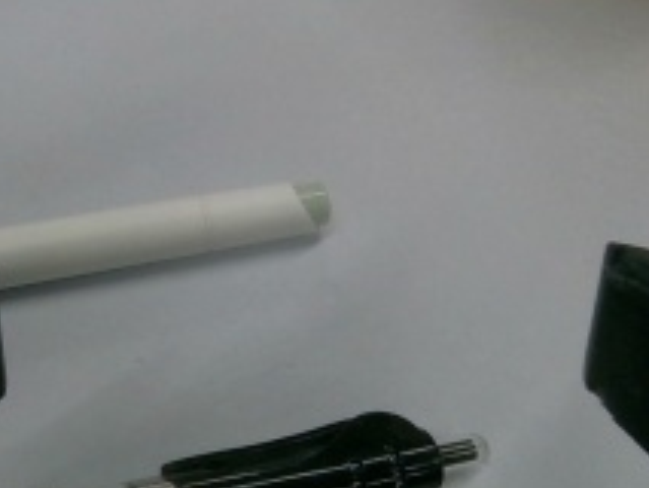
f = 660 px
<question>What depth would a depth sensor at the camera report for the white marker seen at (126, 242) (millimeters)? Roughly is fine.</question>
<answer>Somewhere near 137 mm.</answer>
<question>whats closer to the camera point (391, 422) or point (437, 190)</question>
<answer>The nearer one is point (391, 422).</answer>
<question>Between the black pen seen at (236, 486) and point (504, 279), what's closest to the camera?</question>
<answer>The closer one is the black pen seen at (236, 486).</answer>
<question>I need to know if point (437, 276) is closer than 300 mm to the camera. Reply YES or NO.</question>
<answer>YES</answer>
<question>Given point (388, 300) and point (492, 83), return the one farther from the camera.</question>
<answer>Point (492, 83) sits farther back.</answer>
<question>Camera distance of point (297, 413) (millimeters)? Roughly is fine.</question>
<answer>Around 135 mm.</answer>
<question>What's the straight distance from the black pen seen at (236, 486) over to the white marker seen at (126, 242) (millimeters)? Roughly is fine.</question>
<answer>Somewhere around 55 mm.</answer>
